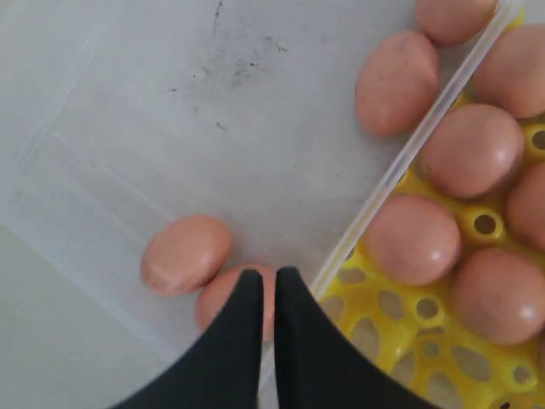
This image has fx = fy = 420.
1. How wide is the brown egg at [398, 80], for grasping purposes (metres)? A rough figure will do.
Just about 0.04 metres.
